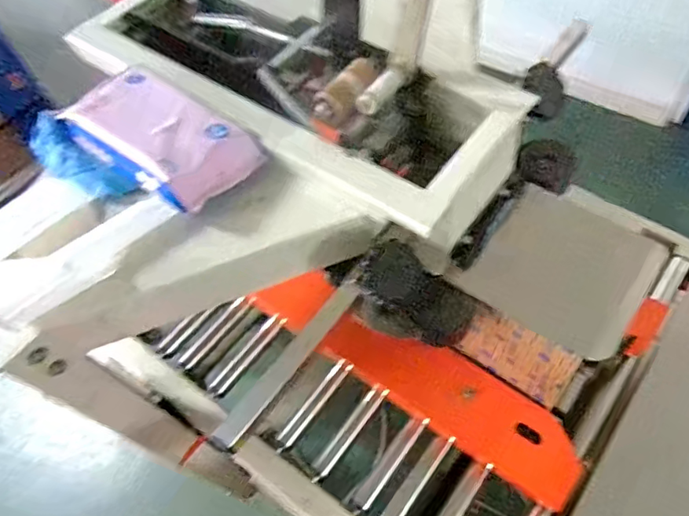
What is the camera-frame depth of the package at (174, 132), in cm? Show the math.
Edge pixels: (85, 94), (235, 186)
Actual size parallel to the image plane ≈ 18.4 cm
Apparent size = sqrt((235 - 85)^2 + (186 - 94)^2) = 176 px
Focal length ≈ 540 px
Distance from the camera = focal length * actual size / apparent size = 540 * 18.4 / 176 = 56.5 cm
